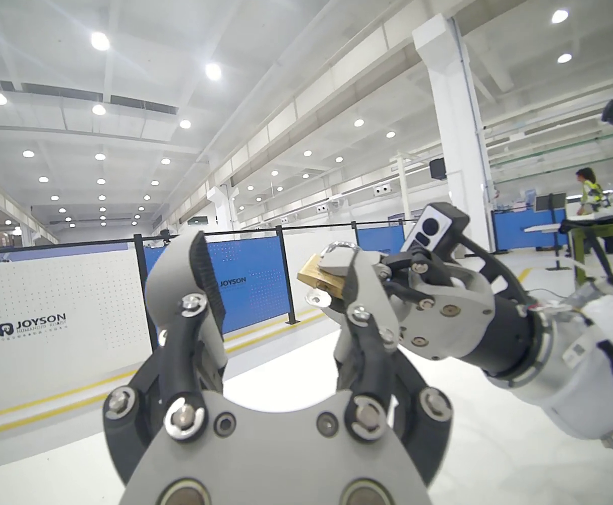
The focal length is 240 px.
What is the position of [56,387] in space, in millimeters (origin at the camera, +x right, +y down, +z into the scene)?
(-1758, 959, 1417)

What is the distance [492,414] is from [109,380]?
7.618ft

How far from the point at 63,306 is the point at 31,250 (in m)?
0.43

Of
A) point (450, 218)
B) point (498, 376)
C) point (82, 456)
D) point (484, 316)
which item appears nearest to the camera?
point (484, 316)

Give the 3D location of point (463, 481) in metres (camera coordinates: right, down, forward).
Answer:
(0.177, 0.255, 0.256)

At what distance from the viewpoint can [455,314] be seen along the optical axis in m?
0.17

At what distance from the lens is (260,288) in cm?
258.3

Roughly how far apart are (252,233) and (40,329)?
204.2 cm

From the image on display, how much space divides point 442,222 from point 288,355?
520 mm

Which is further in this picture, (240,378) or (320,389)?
(240,378)

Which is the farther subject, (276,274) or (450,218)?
(276,274)

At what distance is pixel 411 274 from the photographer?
0.18 metres

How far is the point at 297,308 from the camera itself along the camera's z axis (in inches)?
115.39

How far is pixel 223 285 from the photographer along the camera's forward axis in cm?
230.3

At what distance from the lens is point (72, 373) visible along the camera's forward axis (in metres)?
1.49

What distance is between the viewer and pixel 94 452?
0.32 metres

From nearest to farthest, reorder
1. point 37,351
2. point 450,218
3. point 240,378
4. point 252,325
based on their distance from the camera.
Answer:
point 450,218, point 240,378, point 37,351, point 252,325

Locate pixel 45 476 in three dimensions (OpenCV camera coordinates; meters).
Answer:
(-0.379, 0.330, 0.265)

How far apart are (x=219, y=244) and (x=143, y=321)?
93.2 centimetres

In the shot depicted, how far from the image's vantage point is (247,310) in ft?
8.08

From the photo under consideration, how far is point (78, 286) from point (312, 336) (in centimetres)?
196.6

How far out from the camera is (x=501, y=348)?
17.3 centimetres

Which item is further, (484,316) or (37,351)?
(37,351)
